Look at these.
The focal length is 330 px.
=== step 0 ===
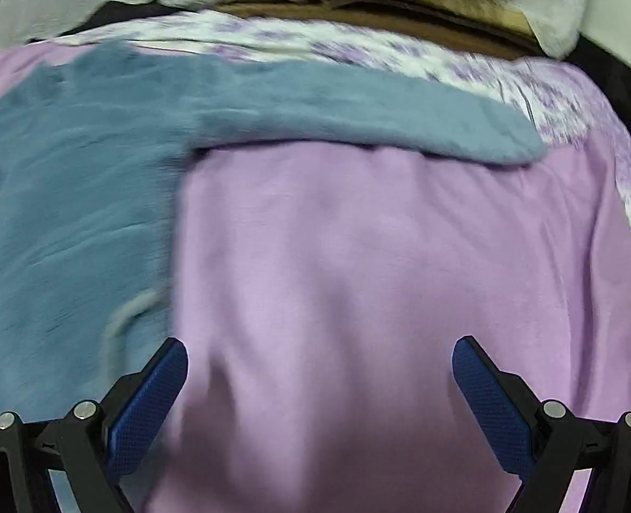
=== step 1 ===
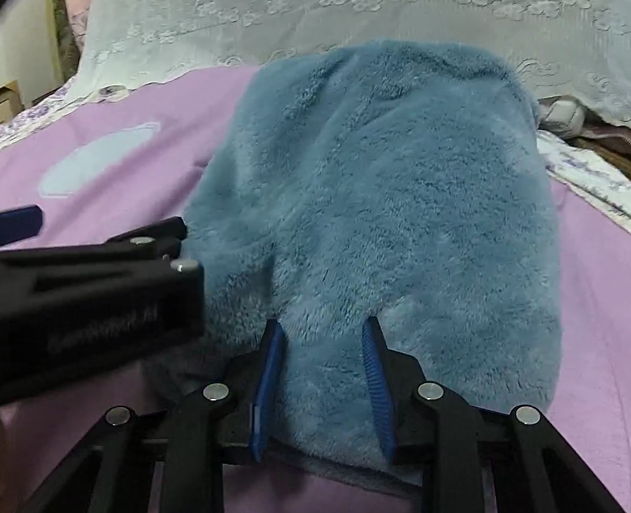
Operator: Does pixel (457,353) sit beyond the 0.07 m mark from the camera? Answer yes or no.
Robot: yes
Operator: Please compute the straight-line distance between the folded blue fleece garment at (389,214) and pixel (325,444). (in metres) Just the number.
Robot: 0.084
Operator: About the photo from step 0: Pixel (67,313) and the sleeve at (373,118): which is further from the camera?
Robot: sleeve at (373,118)
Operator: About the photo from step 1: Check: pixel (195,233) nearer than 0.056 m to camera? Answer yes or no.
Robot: no
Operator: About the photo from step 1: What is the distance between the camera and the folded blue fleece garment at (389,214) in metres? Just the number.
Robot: 0.117
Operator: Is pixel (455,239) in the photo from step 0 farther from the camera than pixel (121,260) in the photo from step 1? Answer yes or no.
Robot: yes
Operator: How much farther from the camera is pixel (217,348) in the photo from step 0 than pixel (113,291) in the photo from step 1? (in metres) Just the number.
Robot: 0.068
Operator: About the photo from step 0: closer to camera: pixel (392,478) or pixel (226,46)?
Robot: pixel (392,478)
